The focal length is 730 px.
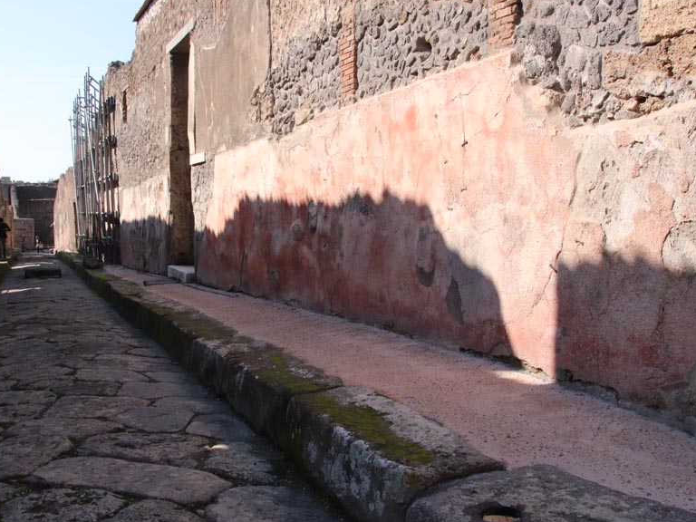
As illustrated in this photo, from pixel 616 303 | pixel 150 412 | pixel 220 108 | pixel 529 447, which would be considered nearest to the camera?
pixel 529 447

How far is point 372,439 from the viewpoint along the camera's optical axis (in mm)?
2071

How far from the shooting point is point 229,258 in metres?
7.00

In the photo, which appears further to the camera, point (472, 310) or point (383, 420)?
point (472, 310)

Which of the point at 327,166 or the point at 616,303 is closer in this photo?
the point at 616,303

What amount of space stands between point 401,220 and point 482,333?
913 mm

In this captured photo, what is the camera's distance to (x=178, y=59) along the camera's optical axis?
957 cm

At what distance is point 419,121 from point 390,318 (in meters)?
1.09

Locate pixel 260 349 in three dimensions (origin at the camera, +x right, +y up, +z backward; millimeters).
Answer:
(-437, -441, -3605)

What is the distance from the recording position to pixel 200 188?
26.3 ft

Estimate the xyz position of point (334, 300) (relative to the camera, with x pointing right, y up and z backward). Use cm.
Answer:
(-9, -26, -480)

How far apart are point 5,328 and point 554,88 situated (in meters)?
4.72

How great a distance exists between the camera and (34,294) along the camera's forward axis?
8773mm

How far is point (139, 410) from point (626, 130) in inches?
89.7

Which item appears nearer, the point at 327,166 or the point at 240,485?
the point at 240,485

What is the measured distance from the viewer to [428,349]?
3538 mm

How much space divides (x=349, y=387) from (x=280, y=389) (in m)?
0.26

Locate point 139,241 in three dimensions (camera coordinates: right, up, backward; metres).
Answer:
(-3.31, 0.31, -11.37)

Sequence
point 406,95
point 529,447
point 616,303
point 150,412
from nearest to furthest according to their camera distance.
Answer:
point 529,447 → point 616,303 → point 150,412 → point 406,95

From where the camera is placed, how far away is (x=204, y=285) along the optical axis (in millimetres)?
7826

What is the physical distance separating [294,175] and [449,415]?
3350 millimetres

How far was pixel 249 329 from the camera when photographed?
4.42 m

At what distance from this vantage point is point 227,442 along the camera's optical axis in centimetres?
278
